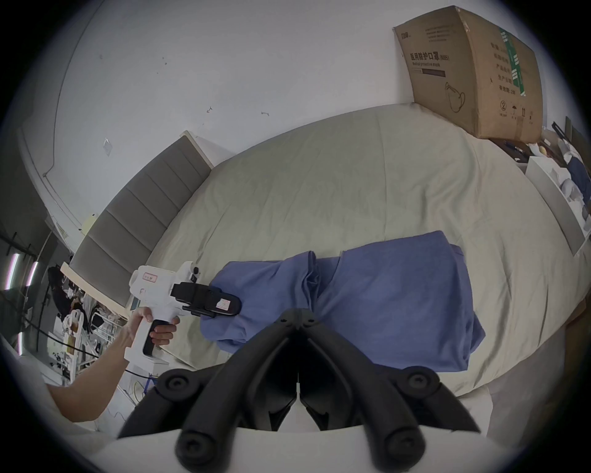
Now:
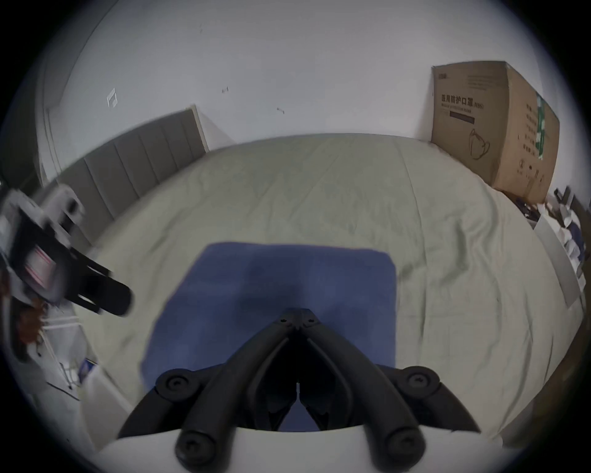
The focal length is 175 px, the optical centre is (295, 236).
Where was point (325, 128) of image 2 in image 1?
[310, 118]
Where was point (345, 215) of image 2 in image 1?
[324, 207]
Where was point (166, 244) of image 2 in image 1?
[202, 259]
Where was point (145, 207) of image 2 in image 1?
[175, 233]
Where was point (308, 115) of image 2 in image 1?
[291, 111]
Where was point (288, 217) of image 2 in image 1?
[283, 219]
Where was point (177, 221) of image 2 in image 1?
[206, 240]
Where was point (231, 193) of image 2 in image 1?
[241, 207]
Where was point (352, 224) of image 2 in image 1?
[329, 214]
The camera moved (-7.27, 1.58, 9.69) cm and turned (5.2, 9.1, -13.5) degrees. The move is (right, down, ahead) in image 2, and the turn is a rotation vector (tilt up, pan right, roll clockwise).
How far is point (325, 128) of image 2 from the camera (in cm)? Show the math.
In image 1: (310, 118)
Lens distortion: too large to triangulate
Depth ~ 87.9 cm
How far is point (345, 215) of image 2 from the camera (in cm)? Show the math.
In image 1: (324, 207)
Lens distortion: small
With the camera's turn undone = (324, 207) rotated by (-5.2, -9.1, 13.5) degrees = (300, 227)
Disparity in x = 300 - 345 = -45 px
Pixels from centre = 300 - 295 = 5 px
Depth = (focal length * move right - pixels from centre * move ahead) / disparity = (175 * (-7.27) - 5 * 9.69) / (-45) = (-1272.25 - 48.45) / (-45) = -1320.7 / (-45) = 29.3 cm
